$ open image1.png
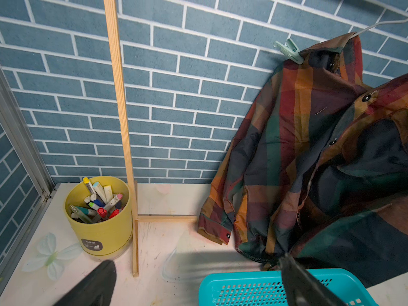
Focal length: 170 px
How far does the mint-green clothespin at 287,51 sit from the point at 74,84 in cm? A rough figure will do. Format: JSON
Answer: {"estimate_cm": 48}
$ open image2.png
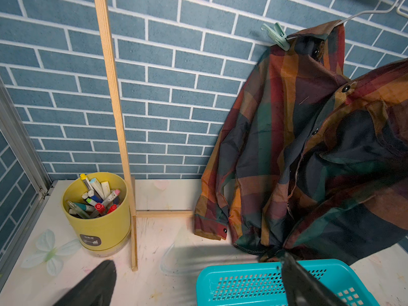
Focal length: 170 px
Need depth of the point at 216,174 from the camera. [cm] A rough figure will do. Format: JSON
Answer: {"estimate_cm": 48}
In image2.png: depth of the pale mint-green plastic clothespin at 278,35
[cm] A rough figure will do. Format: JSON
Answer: {"estimate_cm": 40}
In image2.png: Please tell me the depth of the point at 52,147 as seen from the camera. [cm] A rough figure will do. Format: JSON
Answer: {"estimate_cm": 46}
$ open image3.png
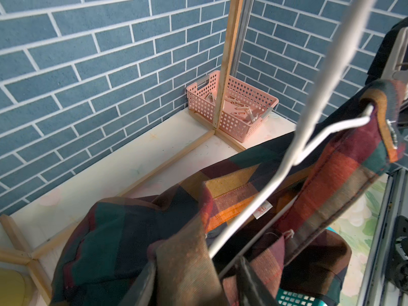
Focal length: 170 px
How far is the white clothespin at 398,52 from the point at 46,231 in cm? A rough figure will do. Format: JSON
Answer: {"estimate_cm": 66}
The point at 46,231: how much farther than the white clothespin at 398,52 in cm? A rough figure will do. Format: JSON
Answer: {"estimate_cm": 18}
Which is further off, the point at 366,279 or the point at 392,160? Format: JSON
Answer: {"estimate": "point at 366,279"}
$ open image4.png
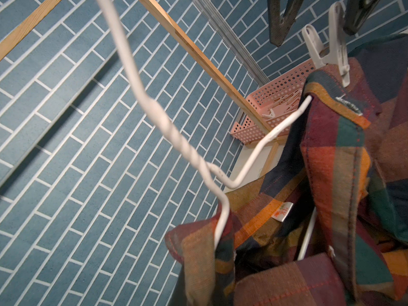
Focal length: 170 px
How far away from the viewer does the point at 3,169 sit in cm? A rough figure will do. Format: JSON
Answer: {"estimate_cm": 36}
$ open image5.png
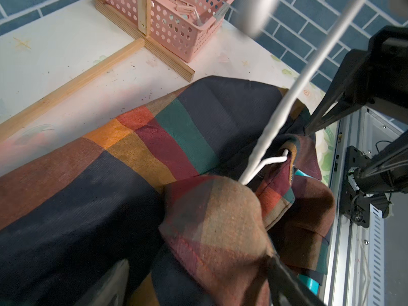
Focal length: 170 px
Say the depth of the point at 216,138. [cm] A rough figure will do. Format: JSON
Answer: {"estimate_cm": 20}
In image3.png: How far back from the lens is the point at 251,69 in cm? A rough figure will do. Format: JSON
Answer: {"estimate_cm": 78}
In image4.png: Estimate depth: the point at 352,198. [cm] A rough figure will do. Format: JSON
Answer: {"estimate_cm": 10}
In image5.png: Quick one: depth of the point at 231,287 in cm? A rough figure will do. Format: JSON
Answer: {"estimate_cm": 7}
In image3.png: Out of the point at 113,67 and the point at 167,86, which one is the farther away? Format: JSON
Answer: {"estimate": "point at 167,86"}
